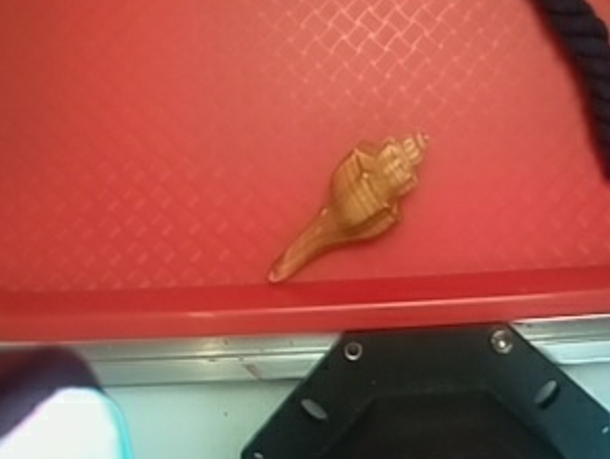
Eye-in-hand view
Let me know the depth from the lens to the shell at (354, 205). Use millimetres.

Looks like 265 millimetres.

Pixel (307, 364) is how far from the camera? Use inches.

Somewhere near 11.5 inches.

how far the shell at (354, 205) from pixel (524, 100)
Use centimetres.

approx 8.8 centimetres

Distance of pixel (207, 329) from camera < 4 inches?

No

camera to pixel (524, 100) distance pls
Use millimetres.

I'd say 280 millimetres.

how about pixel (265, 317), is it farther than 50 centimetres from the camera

No

